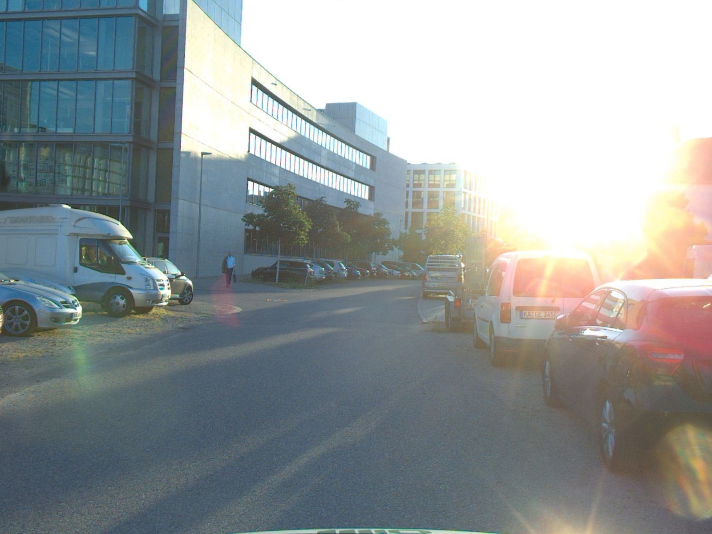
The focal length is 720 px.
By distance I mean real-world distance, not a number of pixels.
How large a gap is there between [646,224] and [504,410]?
1052 inches

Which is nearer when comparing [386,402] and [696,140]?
[386,402]

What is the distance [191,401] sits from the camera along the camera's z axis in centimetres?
812

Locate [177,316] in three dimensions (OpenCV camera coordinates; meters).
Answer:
(-5.01, 1.34, 20.11)

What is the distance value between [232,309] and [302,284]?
17.3 m

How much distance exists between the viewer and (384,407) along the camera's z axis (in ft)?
26.3

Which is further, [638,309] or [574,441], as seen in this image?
[574,441]

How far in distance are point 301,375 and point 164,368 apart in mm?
2091

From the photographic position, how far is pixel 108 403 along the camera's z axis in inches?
312

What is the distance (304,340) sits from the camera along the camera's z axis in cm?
1524

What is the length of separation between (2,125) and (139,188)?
9.02m

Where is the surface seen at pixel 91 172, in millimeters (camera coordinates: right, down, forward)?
(-15289, -5216, 41117)

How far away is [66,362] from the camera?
35.4 ft

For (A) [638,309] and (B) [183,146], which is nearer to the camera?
(A) [638,309]

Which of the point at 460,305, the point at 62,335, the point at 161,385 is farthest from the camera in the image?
the point at 460,305

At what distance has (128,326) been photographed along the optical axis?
16.8 m

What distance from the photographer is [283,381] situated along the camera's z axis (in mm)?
9597

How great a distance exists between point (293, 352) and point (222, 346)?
163 cm

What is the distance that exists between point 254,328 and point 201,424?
10.7 meters

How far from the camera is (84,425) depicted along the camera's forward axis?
671 cm

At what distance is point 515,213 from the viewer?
51134 mm

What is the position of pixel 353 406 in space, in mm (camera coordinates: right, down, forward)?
(-22, 1487, 8022)

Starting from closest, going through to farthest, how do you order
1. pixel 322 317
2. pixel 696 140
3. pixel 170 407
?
1. pixel 170 407
2. pixel 322 317
3. pixel 696 140
